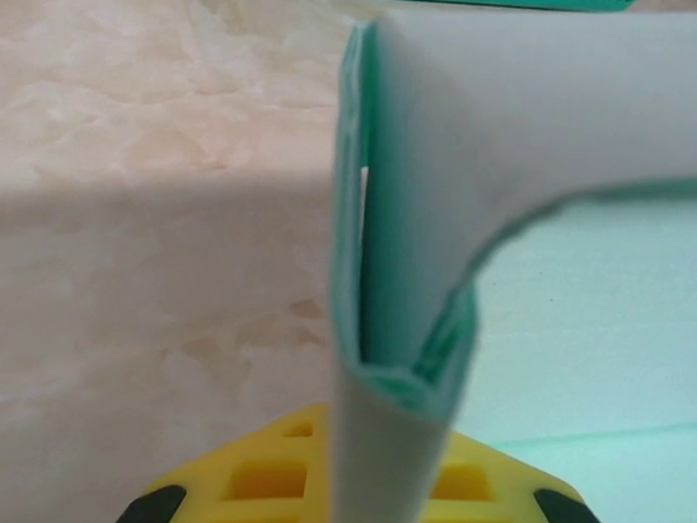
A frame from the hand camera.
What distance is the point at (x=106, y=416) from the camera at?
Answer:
5.4 inches
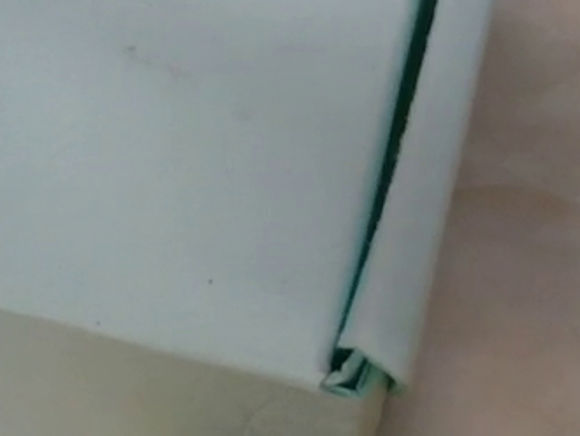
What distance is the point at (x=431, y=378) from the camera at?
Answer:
4.0 inches
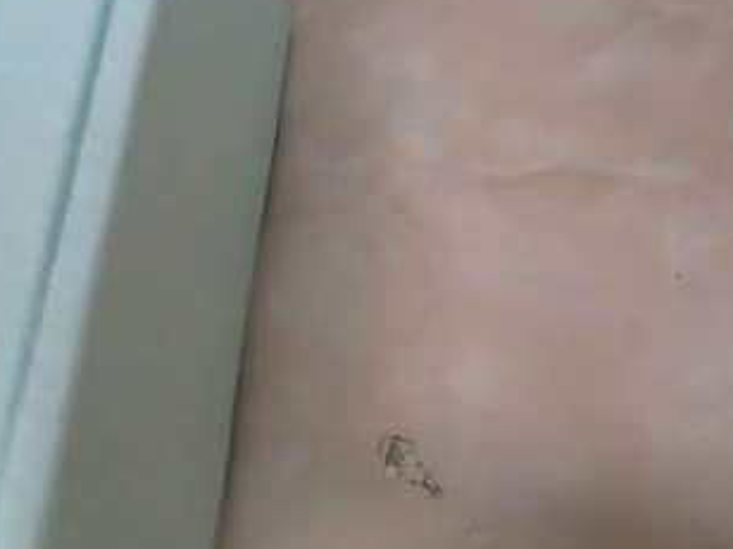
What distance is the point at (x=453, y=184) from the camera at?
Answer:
5.7 inches
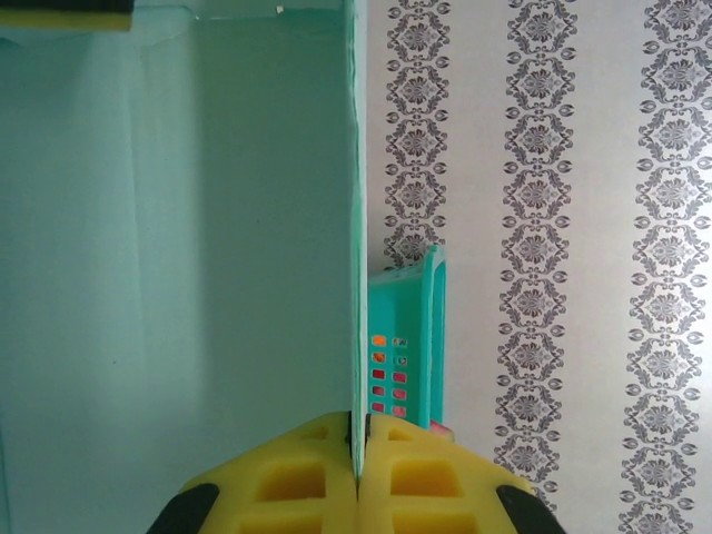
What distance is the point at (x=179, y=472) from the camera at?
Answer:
5.1 inches
